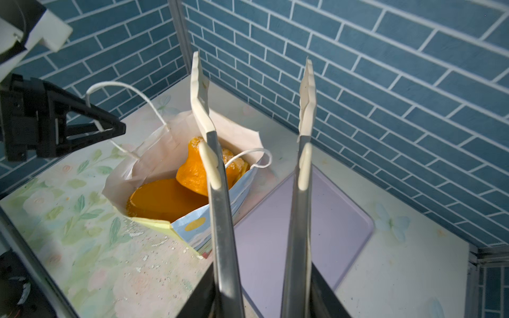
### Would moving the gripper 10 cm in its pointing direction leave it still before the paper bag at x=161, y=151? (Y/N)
Y.

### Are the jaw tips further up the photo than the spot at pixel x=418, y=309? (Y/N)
Y.

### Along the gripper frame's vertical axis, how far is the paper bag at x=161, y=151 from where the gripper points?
Down: 3.2 cm.

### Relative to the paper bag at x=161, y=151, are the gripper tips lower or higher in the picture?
Lower.

